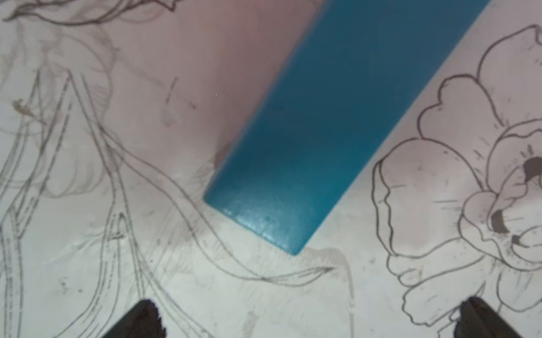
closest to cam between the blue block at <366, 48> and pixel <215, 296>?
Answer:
the blue block at <366, 48>
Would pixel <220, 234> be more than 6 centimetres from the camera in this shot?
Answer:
Yes.
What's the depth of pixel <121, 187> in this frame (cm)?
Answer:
Roughly 11.6 centimetres.
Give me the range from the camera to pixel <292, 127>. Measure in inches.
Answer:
About 3.4 inches from the camera.
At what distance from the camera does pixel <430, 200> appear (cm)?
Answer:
About 10.9 centimetres.
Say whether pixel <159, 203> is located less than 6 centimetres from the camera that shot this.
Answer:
No.
